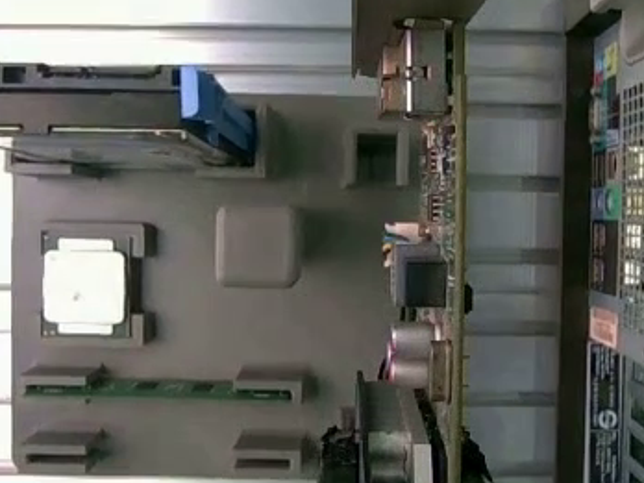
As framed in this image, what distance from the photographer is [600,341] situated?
35.9 cm

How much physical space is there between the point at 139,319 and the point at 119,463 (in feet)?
0.27

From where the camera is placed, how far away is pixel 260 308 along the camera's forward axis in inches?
15.62

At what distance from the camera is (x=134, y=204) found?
39.6 centimetres

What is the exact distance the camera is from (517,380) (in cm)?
39.8

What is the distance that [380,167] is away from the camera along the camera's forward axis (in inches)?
14.46

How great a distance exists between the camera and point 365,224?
39.3 cm

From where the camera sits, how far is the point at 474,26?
1.288ft

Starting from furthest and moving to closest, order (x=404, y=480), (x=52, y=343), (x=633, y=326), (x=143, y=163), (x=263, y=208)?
(x=52, y=343) → (x=143, y=163) → (x=633, y=326) → (x=263, y=208) → (x=404, y=480)

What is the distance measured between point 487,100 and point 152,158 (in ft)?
0.60

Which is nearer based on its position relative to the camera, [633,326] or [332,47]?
[633,326]

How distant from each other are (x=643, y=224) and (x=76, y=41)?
307 mm

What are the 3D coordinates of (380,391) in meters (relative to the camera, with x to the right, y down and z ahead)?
(0.012, 0.030, 0.144)

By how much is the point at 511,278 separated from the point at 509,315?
0.067 feet

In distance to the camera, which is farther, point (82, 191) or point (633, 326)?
point (82, 191)

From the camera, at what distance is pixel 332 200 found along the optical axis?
15.48 inches

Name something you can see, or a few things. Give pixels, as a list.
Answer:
- gpu (432, 282)

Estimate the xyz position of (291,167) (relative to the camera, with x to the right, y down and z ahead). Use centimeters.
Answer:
(-1.6, -4.0, 39.3)
